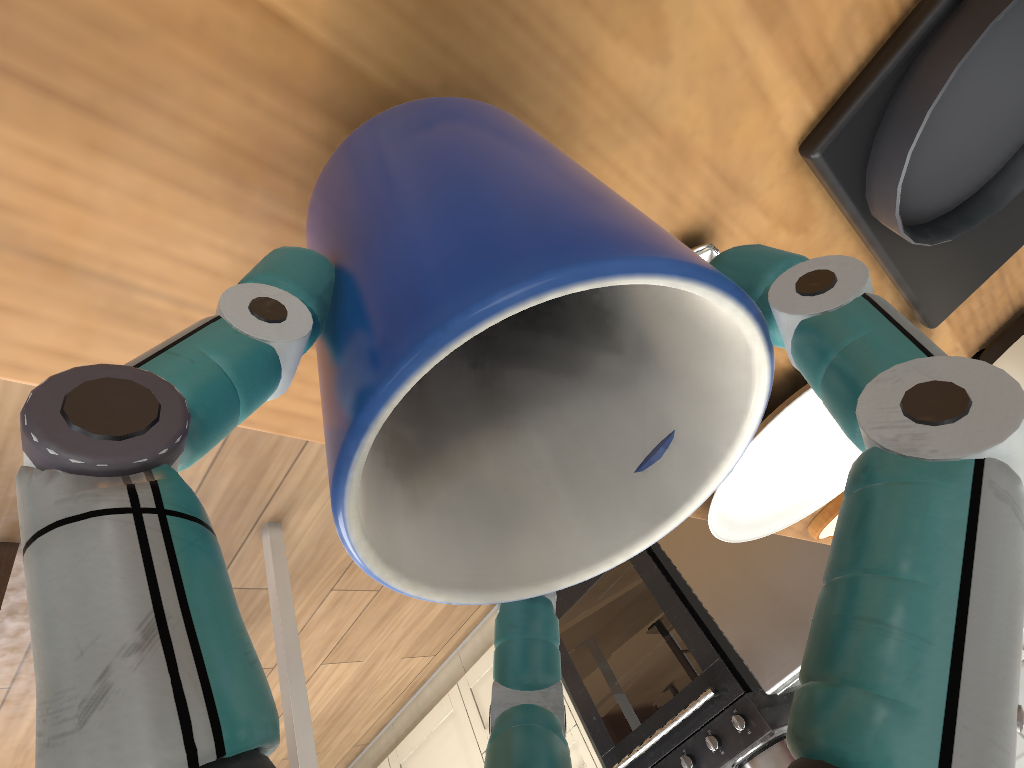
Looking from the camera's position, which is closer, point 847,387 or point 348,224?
point 847,387

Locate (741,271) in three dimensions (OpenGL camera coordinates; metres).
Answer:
(0.038, 0.019, -0.093)

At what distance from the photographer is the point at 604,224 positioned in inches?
3.14

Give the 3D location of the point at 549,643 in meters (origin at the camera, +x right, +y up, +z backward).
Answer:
(0.008, -0.057, -0.122)

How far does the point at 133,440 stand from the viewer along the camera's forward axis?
59 millimetres

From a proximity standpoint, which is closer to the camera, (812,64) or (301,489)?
(812,64)

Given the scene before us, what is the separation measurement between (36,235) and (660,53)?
0.196m

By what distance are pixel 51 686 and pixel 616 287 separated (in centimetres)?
12.5

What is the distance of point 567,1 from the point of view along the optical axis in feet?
0.548

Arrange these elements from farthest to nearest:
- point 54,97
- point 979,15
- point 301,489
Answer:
point 301,489, point 979,15, point 54,97

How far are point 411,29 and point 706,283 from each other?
0.128m

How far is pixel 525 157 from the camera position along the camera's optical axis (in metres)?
0.102

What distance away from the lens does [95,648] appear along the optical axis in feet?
0.151

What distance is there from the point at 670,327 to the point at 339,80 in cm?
11.5

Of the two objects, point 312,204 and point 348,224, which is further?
point 312,204

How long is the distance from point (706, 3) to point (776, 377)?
235mm

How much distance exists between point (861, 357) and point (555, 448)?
0.277 ft

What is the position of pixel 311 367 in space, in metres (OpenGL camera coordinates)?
(-0.076, 0.006, -0.210)

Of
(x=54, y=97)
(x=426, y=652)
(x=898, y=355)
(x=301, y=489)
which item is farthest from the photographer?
(x=426, y=652)

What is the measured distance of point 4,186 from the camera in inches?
5.51

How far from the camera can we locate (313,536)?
1.634 meters

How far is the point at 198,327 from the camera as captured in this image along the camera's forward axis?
0.252 ft

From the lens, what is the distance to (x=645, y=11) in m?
0.178
